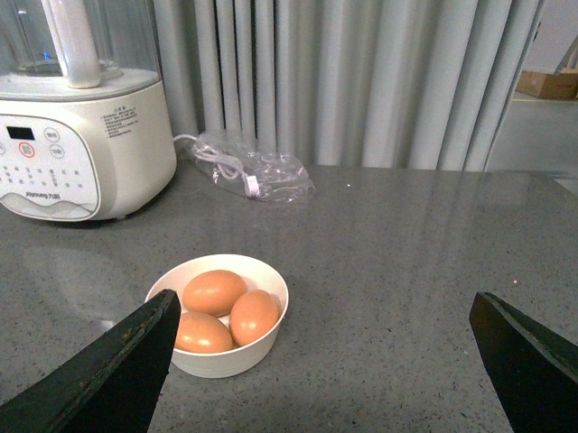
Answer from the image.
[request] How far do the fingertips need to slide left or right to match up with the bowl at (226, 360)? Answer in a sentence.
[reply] Lining my fingers up with the bowl at (226, 360) takes a sideways move of 5.4 centimetres left.
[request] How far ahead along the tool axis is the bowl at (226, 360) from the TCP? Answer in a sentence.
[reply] Only counting the approach direction, the bowl at (226, 360) is forward of the fingertip plane by 9.8 centimetres.
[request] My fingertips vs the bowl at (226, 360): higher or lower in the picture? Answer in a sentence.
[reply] The fingertips are higher in the picture.
